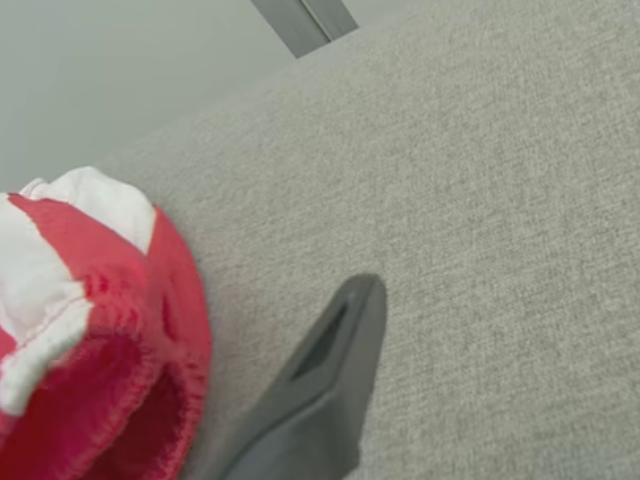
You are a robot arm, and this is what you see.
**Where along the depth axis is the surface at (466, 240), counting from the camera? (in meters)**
0.174 meters

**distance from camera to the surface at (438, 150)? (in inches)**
8.2 inches

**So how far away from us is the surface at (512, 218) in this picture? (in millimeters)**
169 millimeters

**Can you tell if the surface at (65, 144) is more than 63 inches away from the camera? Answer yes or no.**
no

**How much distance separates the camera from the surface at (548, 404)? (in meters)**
0.128 meters

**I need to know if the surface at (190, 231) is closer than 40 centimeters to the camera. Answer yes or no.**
yes

